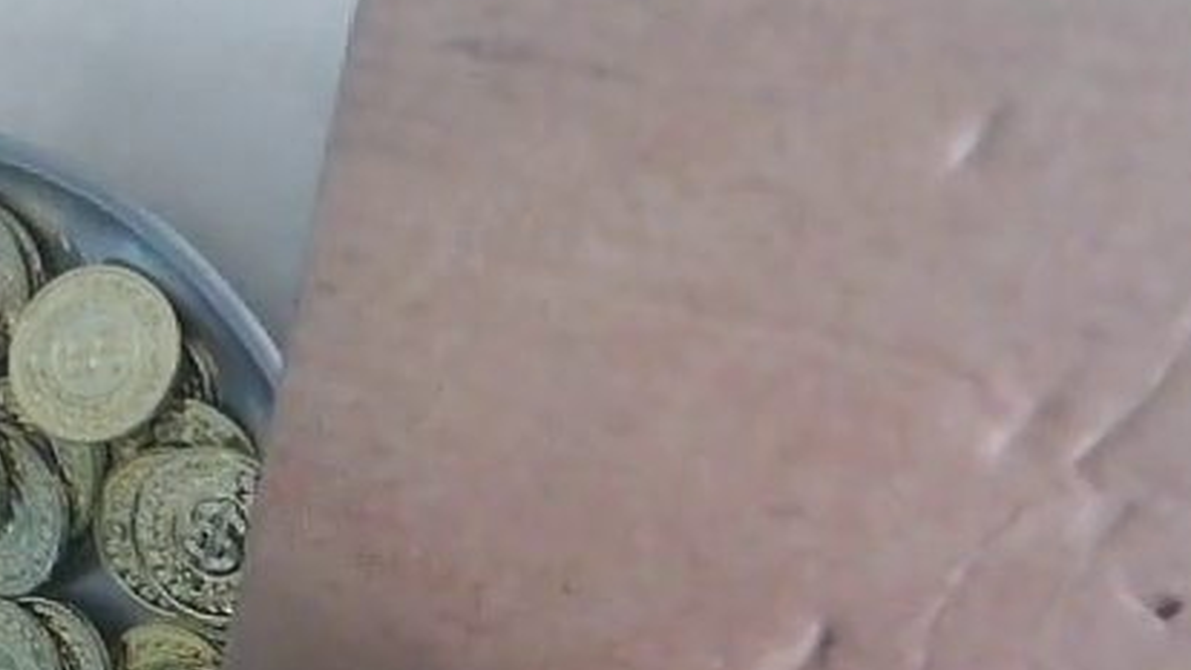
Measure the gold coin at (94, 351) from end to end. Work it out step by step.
Real span ≈ 3.4 cm
Edge pixels: (94, 265), (94, 441)
Span in pixels = 441 - 265 = 176 px
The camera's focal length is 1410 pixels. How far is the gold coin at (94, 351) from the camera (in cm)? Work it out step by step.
Depth = focal length · real span / span in pixels = 1410 · 3.4 / 176 = 27.2 cm
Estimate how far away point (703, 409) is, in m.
0.143
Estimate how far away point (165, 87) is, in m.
0.278
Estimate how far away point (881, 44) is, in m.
0.138
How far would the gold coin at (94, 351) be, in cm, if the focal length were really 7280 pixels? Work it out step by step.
Depth = focal length · real span / span in pixels = 7280 · 3.4 / 176 = 140.6 cm
